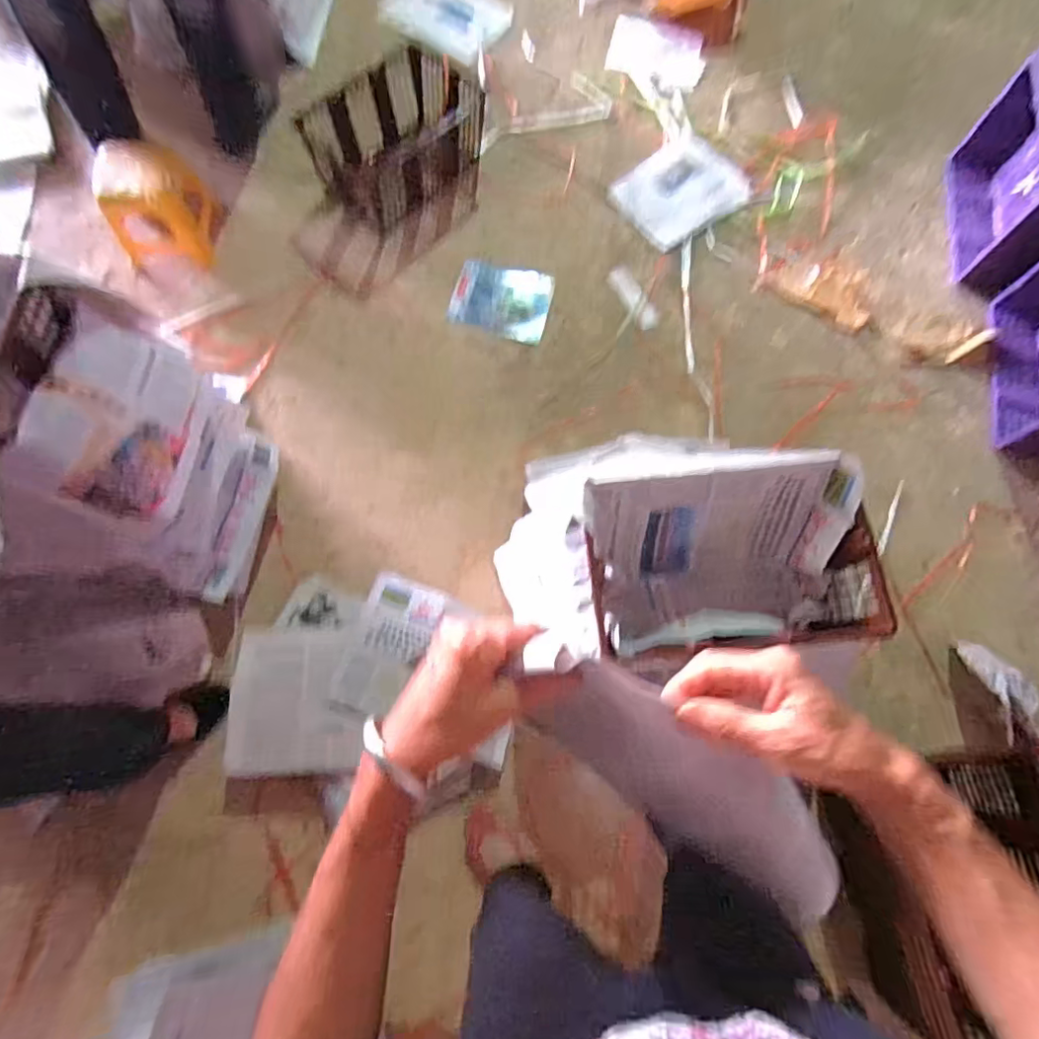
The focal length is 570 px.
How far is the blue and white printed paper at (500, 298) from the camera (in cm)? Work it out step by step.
Edge pixels: (454, 288), (548, 312)
Physical size ≈ 26.6 cm
Size in pixels = √((548 - 454)² + (312 - 288)²) = 97 px
Distance = focal length · physical size / size in pixels = 570 · 26.6 / 97 = 156.3 cm
